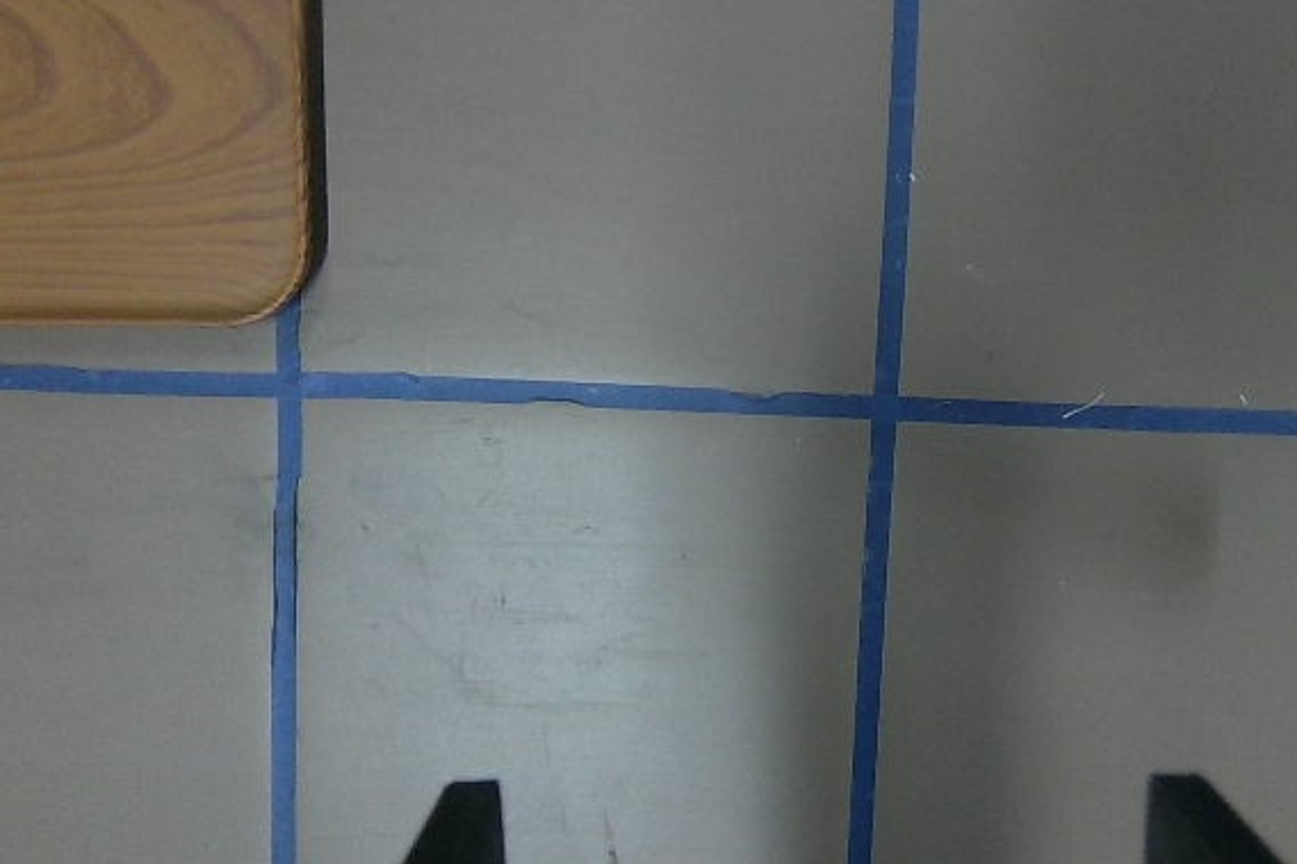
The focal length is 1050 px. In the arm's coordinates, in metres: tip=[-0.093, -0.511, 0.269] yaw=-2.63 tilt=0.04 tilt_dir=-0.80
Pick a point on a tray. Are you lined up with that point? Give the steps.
Tray: pixel (140, 80)
Going straight down, the gripper lands at: (774, 519)
Gap right in the image ~ -0.248 m
Gap up in the image ~ 0.178 m
Image right, in the arm's axes = (cos(yaw), sin(yaw)) = (cos(-2.63), sin(-2.63)) = (-0.872, -0.490)
Image up, in the arm's axes = (-sin(yaw), cos(yaw)) = (0.490, -0.872)
Move = gap right * image right + gap up * image up = -0.248 * (-0.872, -0.490) + 0.178 * (0.490, -0.872) = (0.303, -0.034) m
Target = tip + move = (-0.093, -0.511) + (0.303, -0.034) = (0.210, -0.545) m
Length of the move = sqrt(0.303**2 + (-0.034)**2) = 0.305 m
Lined up (within 0.02 m)? 0.305 >= 0.02, so no
